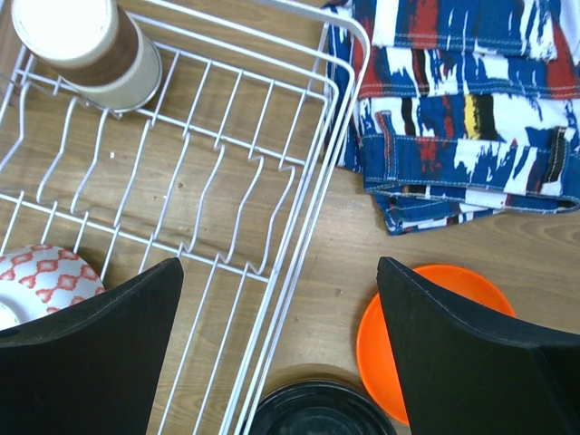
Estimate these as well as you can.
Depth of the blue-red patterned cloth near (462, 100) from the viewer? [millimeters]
299
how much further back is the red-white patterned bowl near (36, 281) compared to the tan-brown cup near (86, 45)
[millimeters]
45
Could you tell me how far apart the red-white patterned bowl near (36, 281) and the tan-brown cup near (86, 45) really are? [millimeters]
176
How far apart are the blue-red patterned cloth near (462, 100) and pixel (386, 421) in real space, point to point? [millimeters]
286
